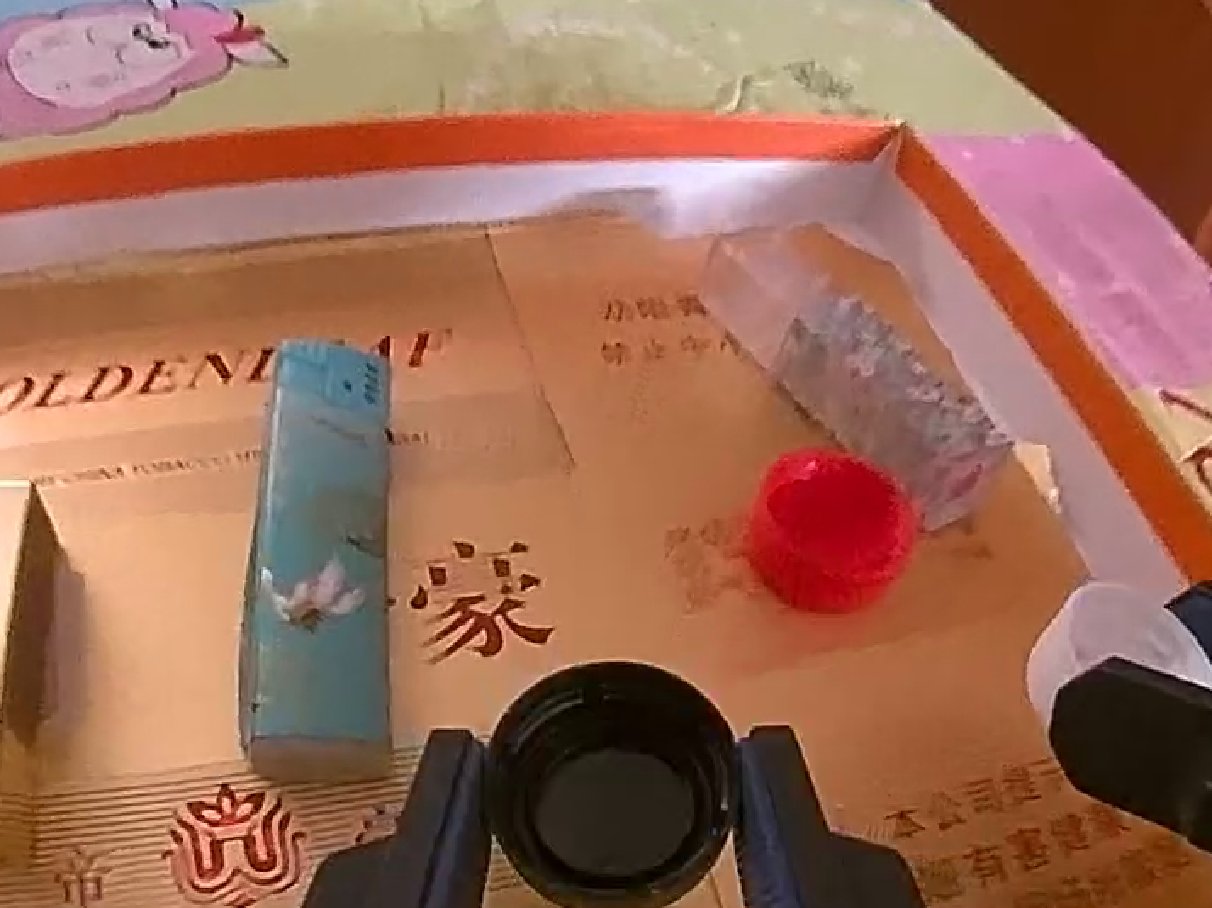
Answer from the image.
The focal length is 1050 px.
Would moving the black cap at [611, 808] leftward in the camera view bring it horizontally closer to the worktop at [323, 19]?
yes
In a horizontally mirrored copy of this shot, the black cap at [611, 808] sits on which side of the worktop at [323, 19], left or right?
left
Which side of the photo, bottom or top, should a crop start from so that the black cap at [611, 808] disappears before the worktop at [323, 19]?
bottom
If a photographer sorted just the black cap at [611, 808] and the worktop at [323, 19] into near and far layers, would the worktop at [323, 19] go in the foreground or the background?
the background
Bucketing x into two bins where bin 0 is the right half, which does the teal box at [323, 562] fall in, column 1 or column 0?
column 1
